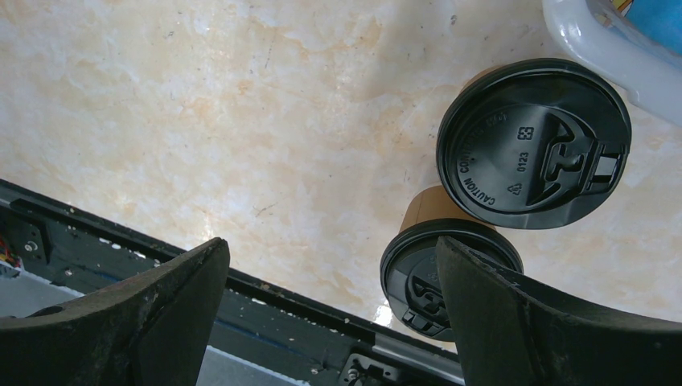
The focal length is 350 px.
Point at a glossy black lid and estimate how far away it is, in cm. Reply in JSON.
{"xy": [536, 132], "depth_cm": 16.1}
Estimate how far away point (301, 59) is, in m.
0.269
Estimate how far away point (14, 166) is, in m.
0.397
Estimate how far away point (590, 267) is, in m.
0.299
